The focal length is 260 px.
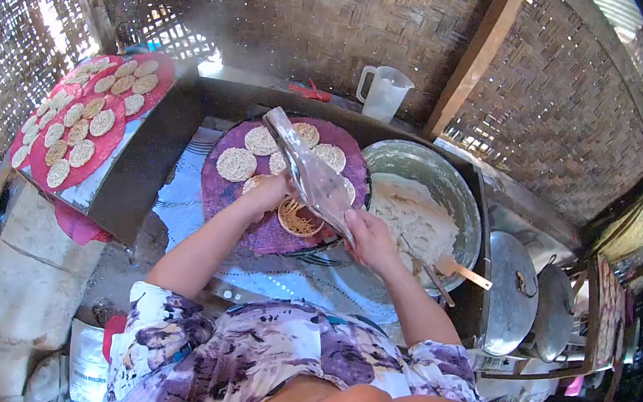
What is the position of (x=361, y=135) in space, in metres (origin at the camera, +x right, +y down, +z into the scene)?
(0.124, -0.197, 0.753)

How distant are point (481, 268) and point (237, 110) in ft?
2.925

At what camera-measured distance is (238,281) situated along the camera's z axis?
0.596 metres

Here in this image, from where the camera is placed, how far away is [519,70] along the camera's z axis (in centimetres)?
52.4

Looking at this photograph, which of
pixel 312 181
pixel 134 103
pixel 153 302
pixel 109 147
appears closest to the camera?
pixel 153 302

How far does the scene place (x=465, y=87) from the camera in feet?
1.896

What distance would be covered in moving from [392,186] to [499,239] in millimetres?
442

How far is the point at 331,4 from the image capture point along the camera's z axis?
0.546 meters

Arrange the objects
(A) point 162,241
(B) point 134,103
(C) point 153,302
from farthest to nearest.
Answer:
(A) point 162,241 > (B) point 134,103 > (C) point 153,302

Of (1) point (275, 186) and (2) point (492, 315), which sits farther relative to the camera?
(2) point (492, 315)

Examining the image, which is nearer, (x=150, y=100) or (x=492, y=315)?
(x=150, y=100)

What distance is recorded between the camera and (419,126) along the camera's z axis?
32.58 inches

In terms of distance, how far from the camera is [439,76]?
25.55 inches

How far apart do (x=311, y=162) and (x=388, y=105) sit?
499mm

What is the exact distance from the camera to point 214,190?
0.466m

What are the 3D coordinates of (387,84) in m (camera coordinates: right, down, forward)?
(0.204, -0.342, 0.691)

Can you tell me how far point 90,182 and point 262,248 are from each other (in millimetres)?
412

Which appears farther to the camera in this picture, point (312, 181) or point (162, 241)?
point (162, 241)

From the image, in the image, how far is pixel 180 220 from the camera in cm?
62.9

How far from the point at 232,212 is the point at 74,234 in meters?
0.659

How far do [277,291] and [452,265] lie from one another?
44.6 centimetres

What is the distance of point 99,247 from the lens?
109.3 centimetres

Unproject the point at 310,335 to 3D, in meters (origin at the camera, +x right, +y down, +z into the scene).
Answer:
(-0.010, 0.169, 0.291)
